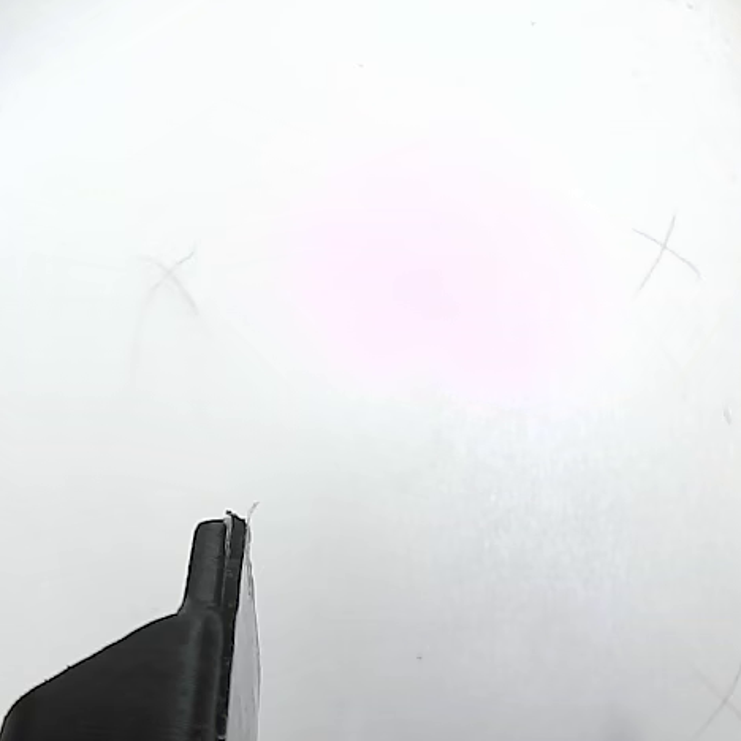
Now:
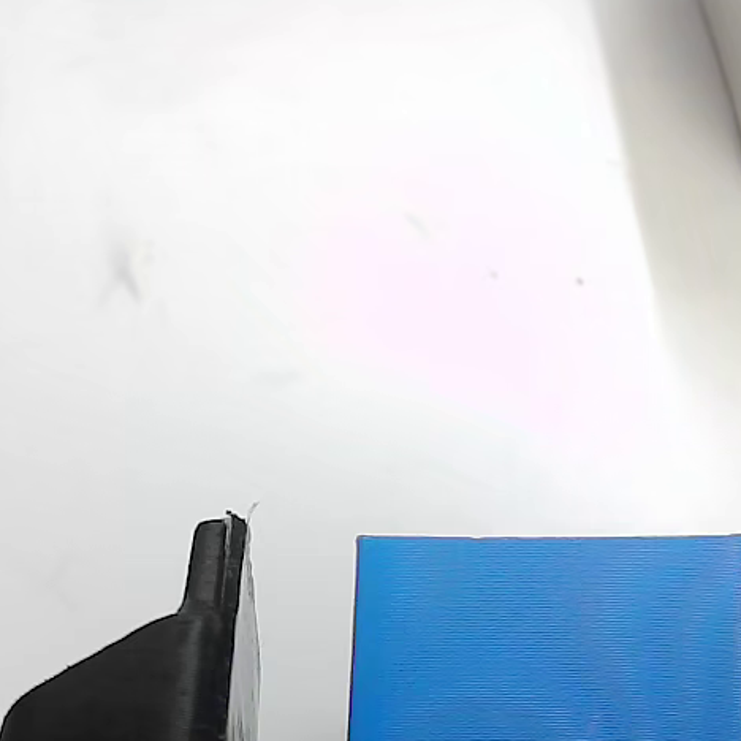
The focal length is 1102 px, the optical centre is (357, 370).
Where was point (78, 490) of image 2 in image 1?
out of view
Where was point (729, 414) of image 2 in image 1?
out of view
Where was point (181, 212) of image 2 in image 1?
out of view
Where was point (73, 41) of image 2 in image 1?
out of view
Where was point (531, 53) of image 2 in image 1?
out of view
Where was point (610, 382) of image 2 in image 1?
out of view
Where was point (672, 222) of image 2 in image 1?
out of view
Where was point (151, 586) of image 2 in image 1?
out of view
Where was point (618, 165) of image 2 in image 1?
out of view
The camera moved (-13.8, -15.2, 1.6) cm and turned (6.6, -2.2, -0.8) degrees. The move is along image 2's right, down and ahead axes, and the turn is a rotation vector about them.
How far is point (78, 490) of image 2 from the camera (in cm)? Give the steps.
Same point in image 1: out of view, so can't triangulate
Depth ≈ 28.0 cm
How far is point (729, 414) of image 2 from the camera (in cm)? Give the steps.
Same point in image 1: out of view, so can't triangulate
Depth ≈ 28.6 cm
